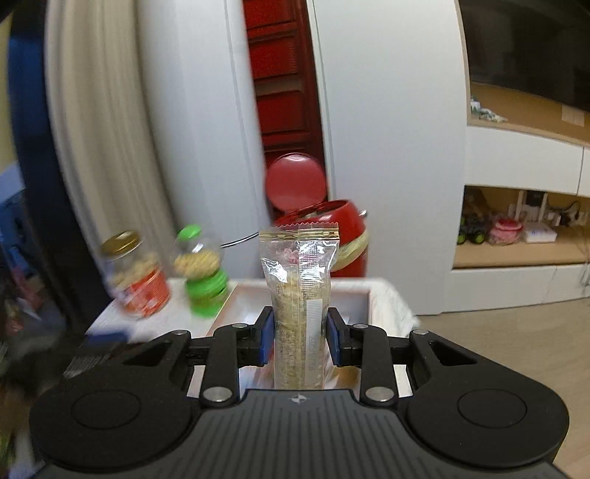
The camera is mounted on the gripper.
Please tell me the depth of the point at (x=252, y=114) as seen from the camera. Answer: Approx. 0.738m
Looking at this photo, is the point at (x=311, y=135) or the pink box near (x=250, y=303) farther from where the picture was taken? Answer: The point at (x=311, y=135)
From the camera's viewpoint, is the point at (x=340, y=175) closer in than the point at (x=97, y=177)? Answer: Nope
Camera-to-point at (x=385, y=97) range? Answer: Approx. 0.677m
